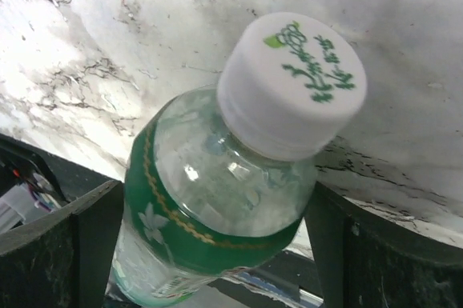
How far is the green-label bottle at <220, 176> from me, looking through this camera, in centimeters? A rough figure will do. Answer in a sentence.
The green-label bottle at <220, 176> appears at a camera distance of 10 cm.

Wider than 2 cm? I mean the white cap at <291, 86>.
yes

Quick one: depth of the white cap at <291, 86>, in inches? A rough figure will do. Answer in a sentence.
Along the camera's viewing axis, the white cap at <291, 86> is 3 in out.

